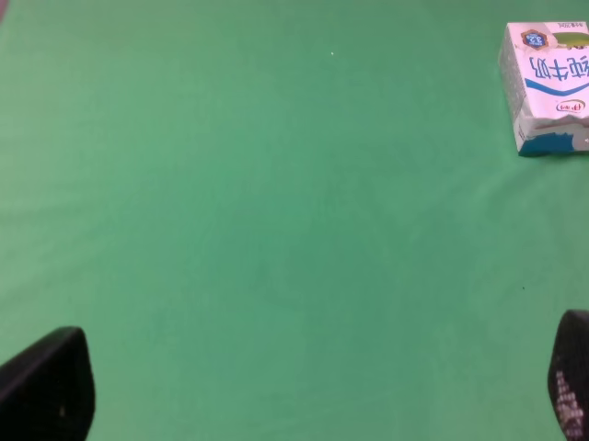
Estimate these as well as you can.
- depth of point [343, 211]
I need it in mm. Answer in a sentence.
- The depth of point [343, 211] is 425 millimeters.
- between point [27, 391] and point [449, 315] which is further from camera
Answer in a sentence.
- Of the pair point [27, 391] and point [449, 315], the one farther out is point [449, 315].
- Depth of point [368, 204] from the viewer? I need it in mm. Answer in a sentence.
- The camera is separated from point [368, 204] by 428 millimeters.
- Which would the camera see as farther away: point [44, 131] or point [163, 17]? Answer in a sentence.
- Comparing how far point [44, 131] and point [163, 17] are from the camera, the farther is point [163, 17].
